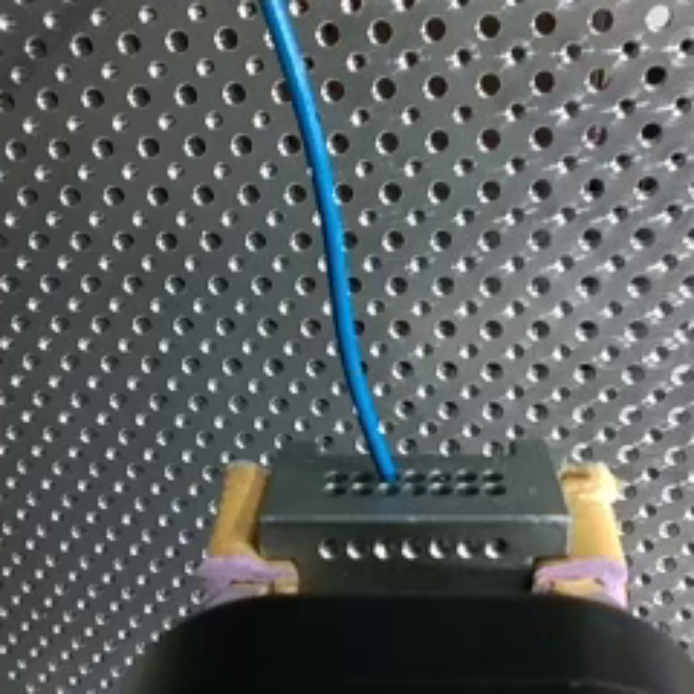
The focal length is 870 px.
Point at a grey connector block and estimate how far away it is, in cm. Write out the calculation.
Position in the image: (446, 530)
Opposite edges: (261, 517), (568, 517)
Apparent span = 568 - 261 = 307 px
Actual span ≈ 4.0 cm
Distance from the camera = focal length · actual span / apparent span = 870 · 4.0 / 307 = 11.3 cm
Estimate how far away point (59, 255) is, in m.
0.389
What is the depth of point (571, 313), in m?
0.363
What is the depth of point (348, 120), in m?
0.341
